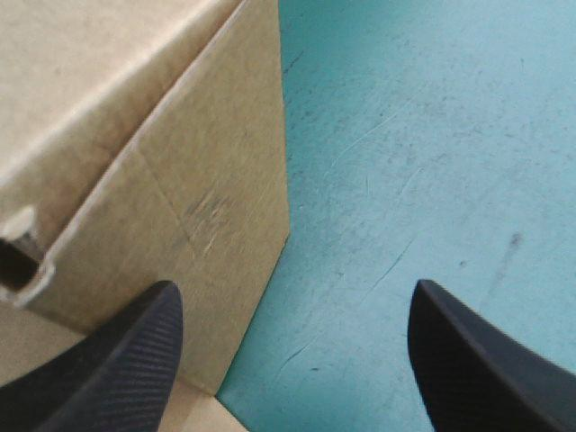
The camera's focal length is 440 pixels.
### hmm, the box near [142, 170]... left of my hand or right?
Left

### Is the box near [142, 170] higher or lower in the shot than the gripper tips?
Higher

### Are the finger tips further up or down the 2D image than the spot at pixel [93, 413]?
Up

